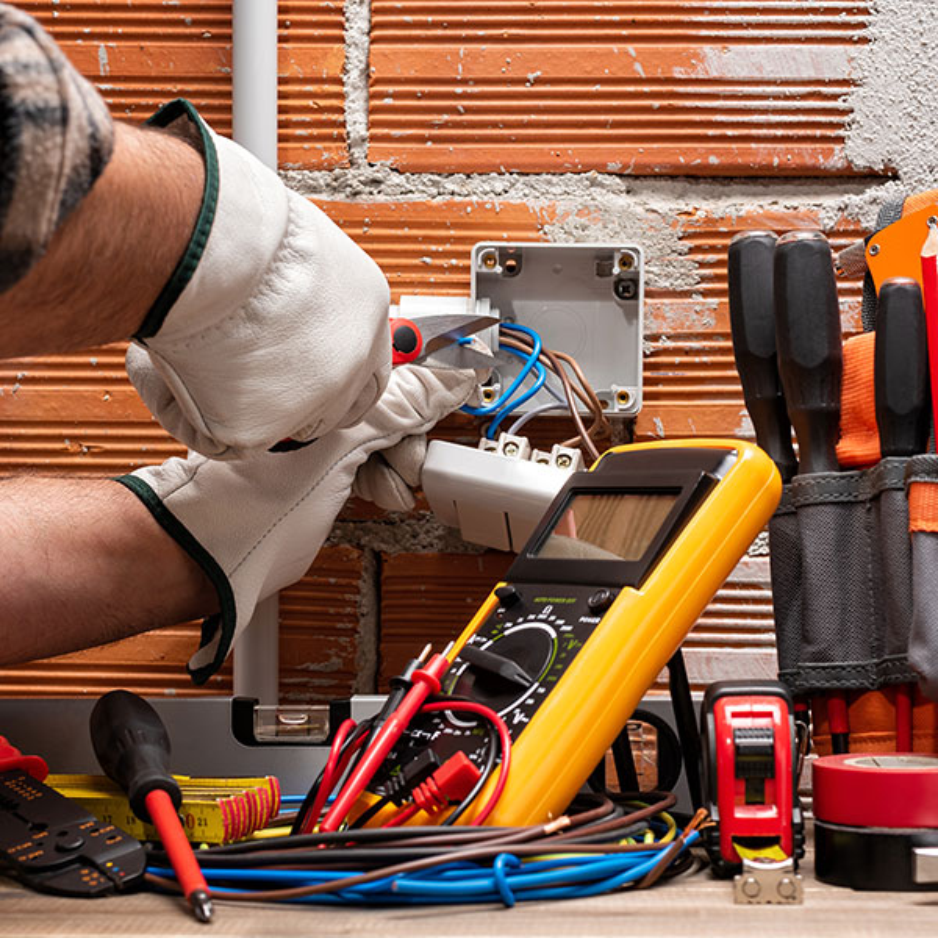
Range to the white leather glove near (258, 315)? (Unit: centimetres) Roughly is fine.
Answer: approximately 76 cm
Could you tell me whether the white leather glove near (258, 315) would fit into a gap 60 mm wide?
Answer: nope
